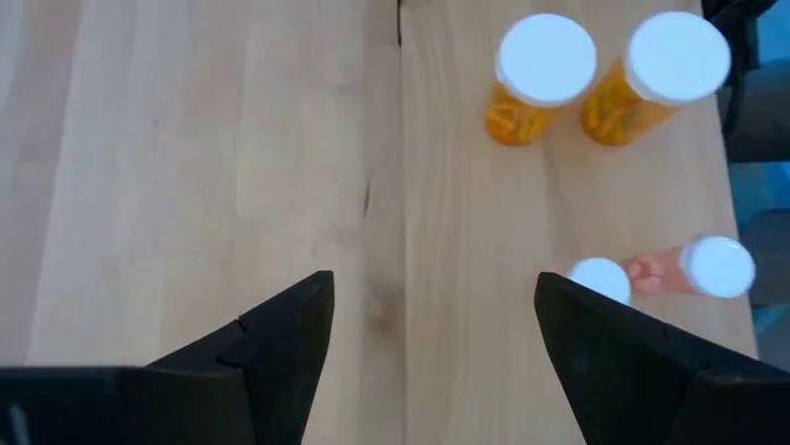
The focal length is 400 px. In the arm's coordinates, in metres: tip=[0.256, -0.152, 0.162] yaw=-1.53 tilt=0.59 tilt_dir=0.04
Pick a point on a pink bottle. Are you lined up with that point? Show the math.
Pink bottle: pixel (706, 267)
Spot straight below the gripper: (417, 311)
Offset right in the picture ≈ 0.124 m
Offset up in the picture ≈ 0.016 m
Picture right, in the arm's axes = (cos(yaw), sin(yaw)) = (cos(-1.53), sin(-1.53)) = (0.041, -0.999)
Picture up, in the arm's axes = (-sin(yaw), cos(yaw)) = (0.999, 0.041)
Move = offset right * picture right + offset up * picture up = 0.124 * (0.041, -0.999) + 0.016 * (0.999, 0.041) = (0.021, -0.123) m
Target = tip + move = (0.256, -0.152) + (0.021, -0.123) = (0.277, -0.275) m
Length of the move = sqrt(0.021^2 + (-0.123)^2) = 0.125 m
Lined up (within 0.02 m)? 0.125 >= 0.02, so no
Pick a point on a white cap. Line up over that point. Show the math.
White cap: pixel (547, 50)
Spot straight below the gripper: (417, 311)
Offset right in the picture ≈ 0.060 m
Offset up in the picture ≈ 0.118 m
Picture right, in the arm's axes = (cos(yaw), sin(yaw)) = (cos(-1.53), sin(-1.53)) = (0.041, -0.999)
Picture up, in the arm's axes = (-sin(yaw), cos(yaw)) = (0.999, 0.041)
Move = offset right * picture right + offset up * picture up = 0.060 * (0.041, -0.999) + 0.118 * (0.999, 0.041) = (0.120, -0.055) m
Target = tip + move = (0.256, -0.152) + (0.120, -0.055) = (0.376, -0.207) m
Length of the move = sqrt(0.120^2 + (-0.055)^2) = 0.132 m
Lined up to begin with (within 0.02 m)? 0.132 >= 0.02, so no
